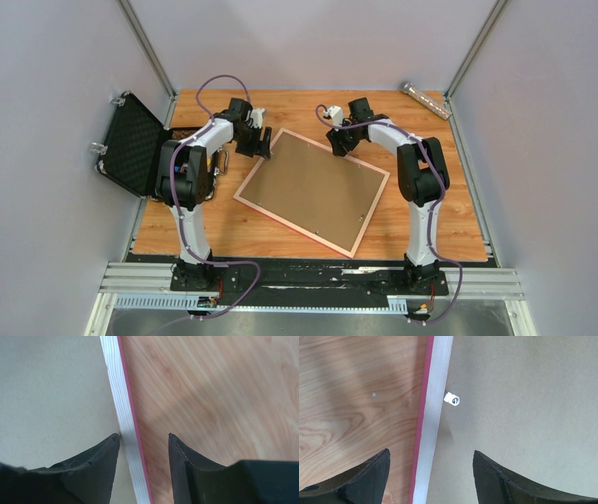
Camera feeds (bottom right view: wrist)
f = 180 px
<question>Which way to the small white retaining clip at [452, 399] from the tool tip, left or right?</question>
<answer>right</answer>
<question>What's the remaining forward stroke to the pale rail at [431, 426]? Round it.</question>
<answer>3 centimetres</answer>
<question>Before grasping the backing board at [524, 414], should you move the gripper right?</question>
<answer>yes</answer>
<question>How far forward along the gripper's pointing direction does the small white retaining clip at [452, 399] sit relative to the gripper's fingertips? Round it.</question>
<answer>4 centimetres</answer>
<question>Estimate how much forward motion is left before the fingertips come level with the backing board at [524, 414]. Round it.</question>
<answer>6 centimetres</answer>
